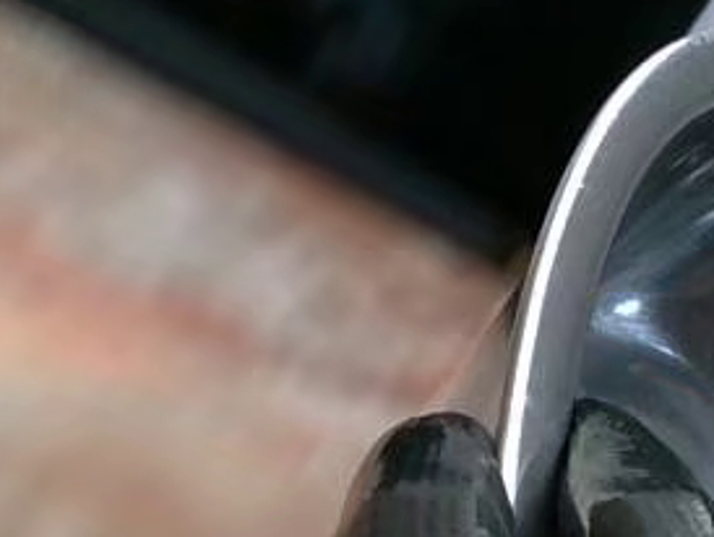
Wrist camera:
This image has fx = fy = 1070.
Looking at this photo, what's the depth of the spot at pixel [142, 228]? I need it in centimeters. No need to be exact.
Approx. 60 cm.
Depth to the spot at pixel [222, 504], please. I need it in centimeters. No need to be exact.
Approx. 39 cm.
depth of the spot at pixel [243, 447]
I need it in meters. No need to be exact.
Approx. 0.44 m.
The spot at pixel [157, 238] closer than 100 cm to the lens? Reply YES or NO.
YES.
